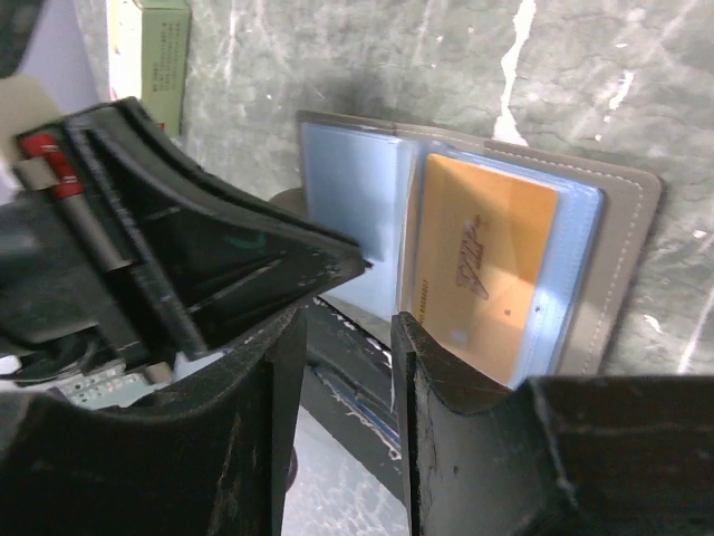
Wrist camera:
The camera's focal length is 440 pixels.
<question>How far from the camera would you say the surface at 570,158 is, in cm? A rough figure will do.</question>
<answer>14</answer>
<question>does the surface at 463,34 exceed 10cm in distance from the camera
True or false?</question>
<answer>true</answer>
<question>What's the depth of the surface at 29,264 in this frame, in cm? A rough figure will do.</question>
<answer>15</answer>
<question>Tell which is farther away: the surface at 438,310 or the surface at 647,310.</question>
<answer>surface at 438,310</answer>
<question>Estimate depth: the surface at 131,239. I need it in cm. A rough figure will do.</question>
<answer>16</answer>
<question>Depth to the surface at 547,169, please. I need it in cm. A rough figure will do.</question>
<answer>15</answer>
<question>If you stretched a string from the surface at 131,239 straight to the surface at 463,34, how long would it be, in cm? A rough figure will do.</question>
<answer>14</answer>
